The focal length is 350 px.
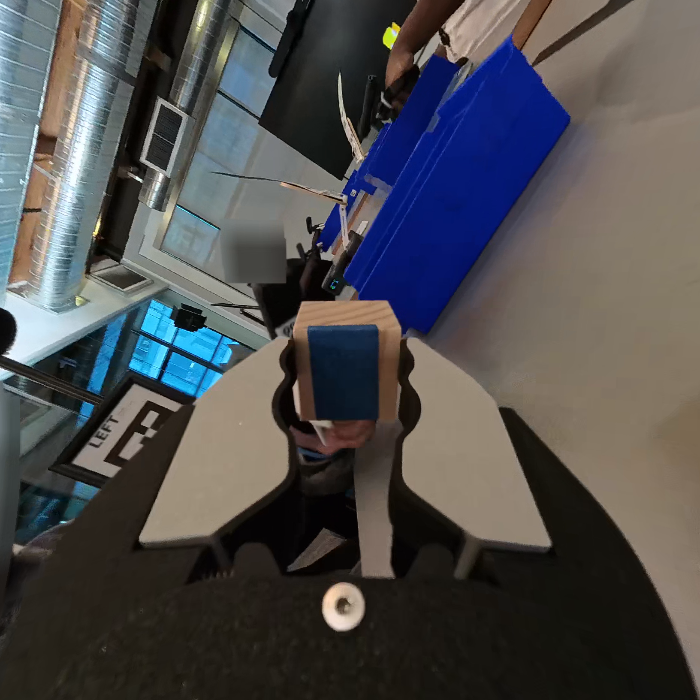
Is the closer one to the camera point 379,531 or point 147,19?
point 379,531

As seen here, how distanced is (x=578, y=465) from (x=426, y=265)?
268 millimetres

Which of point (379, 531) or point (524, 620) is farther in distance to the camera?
point (379, 531)

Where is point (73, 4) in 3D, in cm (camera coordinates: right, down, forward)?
(-206.2, -257.1, 272.4)

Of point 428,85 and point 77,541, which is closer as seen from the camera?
point 77,541

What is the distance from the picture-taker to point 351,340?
0.123 metres

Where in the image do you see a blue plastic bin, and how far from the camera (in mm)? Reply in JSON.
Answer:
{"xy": [462, 196], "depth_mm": 377}

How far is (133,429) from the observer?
2.400ft

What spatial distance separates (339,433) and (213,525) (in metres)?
0.283

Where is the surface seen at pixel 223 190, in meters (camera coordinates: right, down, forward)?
(-1.741, -2.176, 4.898)

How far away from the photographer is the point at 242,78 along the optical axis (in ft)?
14.546

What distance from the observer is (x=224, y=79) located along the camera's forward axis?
4443mm

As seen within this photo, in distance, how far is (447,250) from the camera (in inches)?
15.59

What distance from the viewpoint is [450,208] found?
1.243ft

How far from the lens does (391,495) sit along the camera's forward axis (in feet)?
0.244

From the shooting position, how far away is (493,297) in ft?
1.113

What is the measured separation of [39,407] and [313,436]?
447.2cm

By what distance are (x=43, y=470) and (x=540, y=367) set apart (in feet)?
15.328
